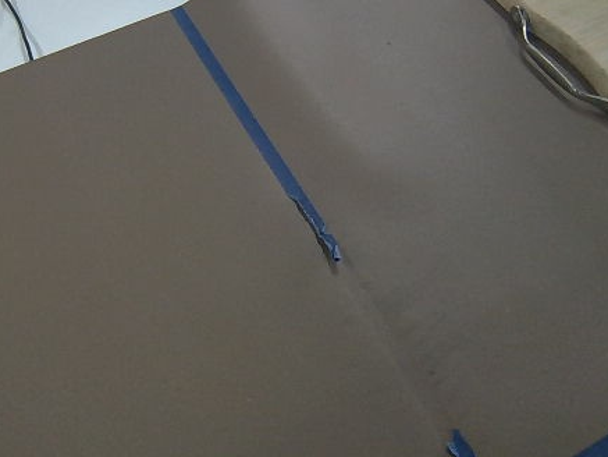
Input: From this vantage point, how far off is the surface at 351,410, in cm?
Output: 33.4
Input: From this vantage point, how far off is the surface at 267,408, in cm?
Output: 33.5
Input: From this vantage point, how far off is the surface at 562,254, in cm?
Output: 37.6
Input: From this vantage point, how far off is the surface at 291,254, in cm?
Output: 37.9
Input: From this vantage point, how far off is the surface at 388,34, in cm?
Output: 46.8
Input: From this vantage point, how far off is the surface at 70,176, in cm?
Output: 41.0
